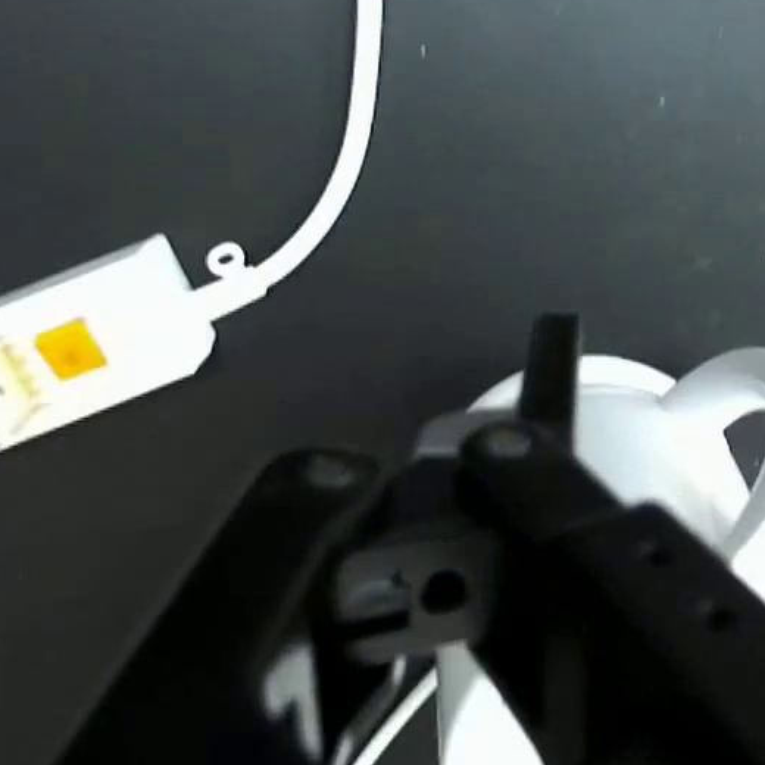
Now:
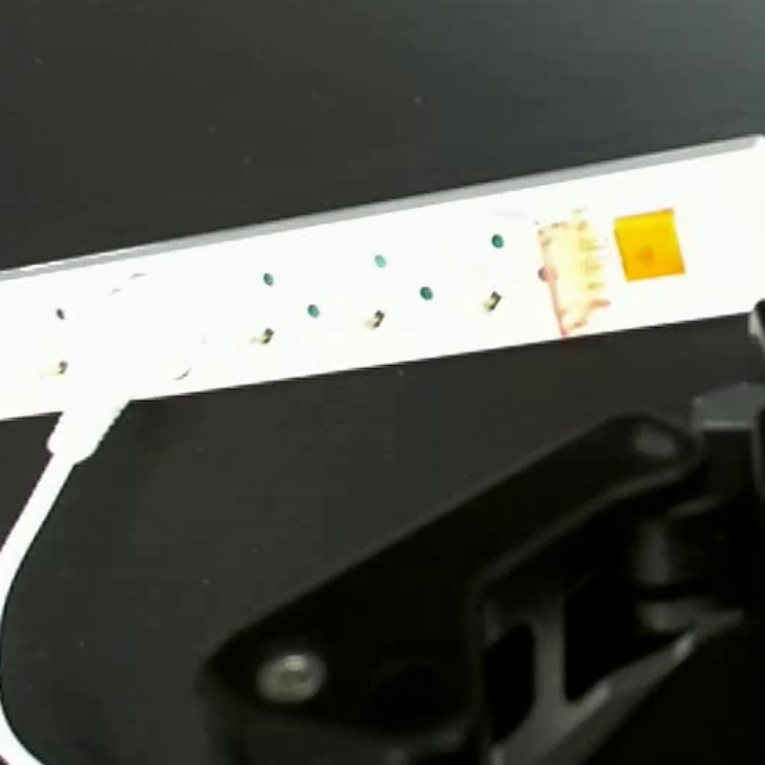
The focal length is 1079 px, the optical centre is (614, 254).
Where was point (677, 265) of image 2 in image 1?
[99, 359]
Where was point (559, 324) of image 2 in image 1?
[11, 431]
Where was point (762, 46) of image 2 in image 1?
[138, 164]
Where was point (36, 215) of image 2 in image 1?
out of view
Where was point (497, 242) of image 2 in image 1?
out of view
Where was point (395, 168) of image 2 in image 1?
out of view
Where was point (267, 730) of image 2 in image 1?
on the gripper
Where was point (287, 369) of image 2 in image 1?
out of view
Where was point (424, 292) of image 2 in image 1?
out of view
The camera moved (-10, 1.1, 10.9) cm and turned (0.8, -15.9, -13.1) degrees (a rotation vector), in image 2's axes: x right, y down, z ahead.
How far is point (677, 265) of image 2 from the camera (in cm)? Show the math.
Match in image 1: (99, 359)
Lens distortion: small
With the camera's turn undone = (99, 359) rotated by (-0.8, 15.9, 13.1) degrees = (418, 287)
Shift in x = 418 − 677 = -259 px
Pixels from centre = 418 − 614 = -196 px
Depth = (focal length × move right − pixels from centre × move ahead) ÷ shift = (1079 × (-10) − (-196) × 10.9) ÷ (-259) = (-10790 − (-2136.4)) ÷ (-259) = -8653.6 ÷ (-259) = 33.4 cm
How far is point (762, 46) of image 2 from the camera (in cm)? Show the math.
Match in image 1: (138, 164)
Lens distortion: small
With the camera's turn undone = (138, 164) rotated by (-0.8, 15.9, 13.1) degrees = (490, 120)
Shift in x = 490 − 762 = -272 px
Pixels from centre = 490 − 614 = -124 px
Depth = (focal length × move right − pixels from centre × move ahead) ÷ shift = (1079 × (-10) − (-124) × 10.9) ÷ (-272) = (-10790 − (-1351.6)) ÷ (-272) = -9438.4 ÷ (-272) = 34.7 cm
